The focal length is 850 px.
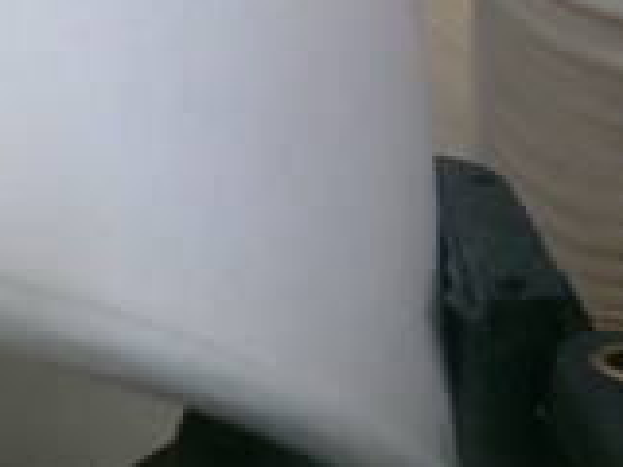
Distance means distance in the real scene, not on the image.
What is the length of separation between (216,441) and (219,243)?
0.015 m

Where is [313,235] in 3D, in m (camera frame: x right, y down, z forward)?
(0.000, 0.000, 0.075)

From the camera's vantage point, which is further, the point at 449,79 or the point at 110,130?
the point at 449,79

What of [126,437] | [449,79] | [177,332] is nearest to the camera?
[177,332]

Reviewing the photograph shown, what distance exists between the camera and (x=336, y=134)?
3.28 inches

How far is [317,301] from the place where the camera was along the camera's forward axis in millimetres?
71

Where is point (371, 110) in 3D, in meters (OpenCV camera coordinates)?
(0.006, -0.013, 0.090)

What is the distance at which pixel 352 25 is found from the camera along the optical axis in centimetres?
9.4

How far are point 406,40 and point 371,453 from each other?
63 millimetres

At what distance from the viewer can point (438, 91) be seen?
27.9cm

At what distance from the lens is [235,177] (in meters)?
0.072

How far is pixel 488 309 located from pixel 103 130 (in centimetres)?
3.8

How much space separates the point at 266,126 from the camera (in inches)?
3.03

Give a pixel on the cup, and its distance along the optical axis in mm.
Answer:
(40, 157), 65 mm

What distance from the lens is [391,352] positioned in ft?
0.250

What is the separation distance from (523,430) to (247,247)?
0.108 ft

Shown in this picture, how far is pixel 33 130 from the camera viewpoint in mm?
66

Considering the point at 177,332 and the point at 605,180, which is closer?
the point at 177,332
